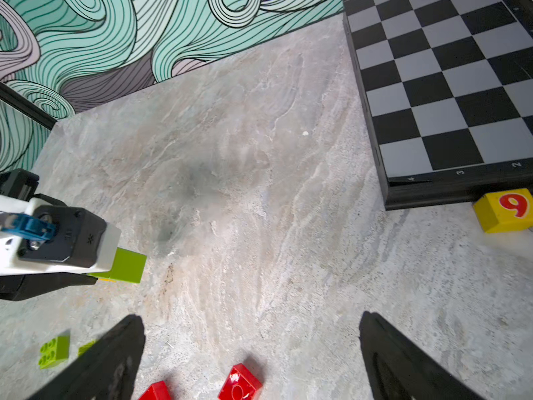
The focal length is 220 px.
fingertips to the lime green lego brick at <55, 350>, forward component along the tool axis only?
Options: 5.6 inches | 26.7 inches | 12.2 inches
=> 5.6 inches
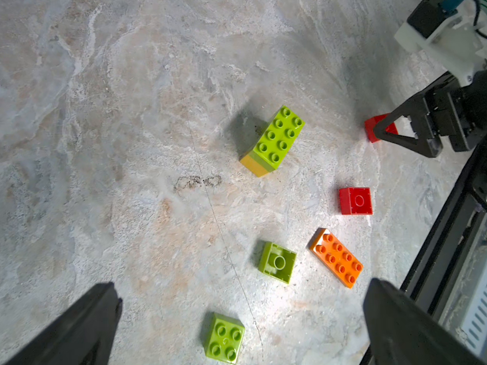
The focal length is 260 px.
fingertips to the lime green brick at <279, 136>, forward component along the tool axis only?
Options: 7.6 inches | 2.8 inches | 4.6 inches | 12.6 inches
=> 7.6 inches
